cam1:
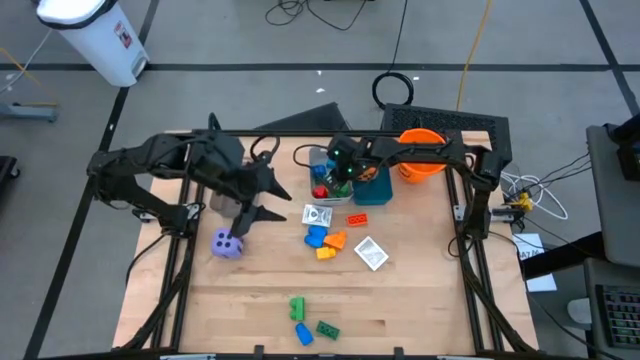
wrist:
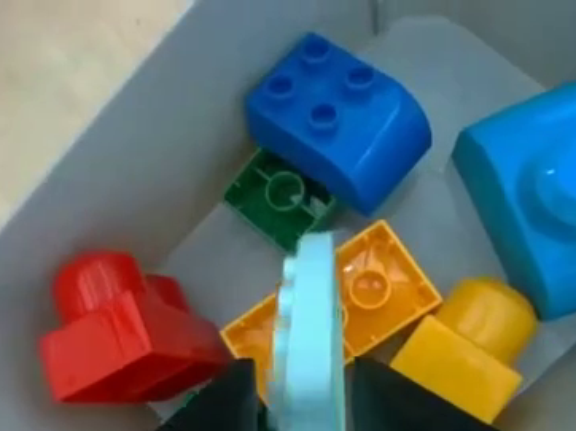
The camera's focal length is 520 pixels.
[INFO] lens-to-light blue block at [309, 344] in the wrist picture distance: 9.2cm
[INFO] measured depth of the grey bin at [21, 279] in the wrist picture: 14.0cm
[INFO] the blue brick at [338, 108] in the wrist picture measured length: 5.0cm
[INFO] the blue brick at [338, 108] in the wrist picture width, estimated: 3.5cm
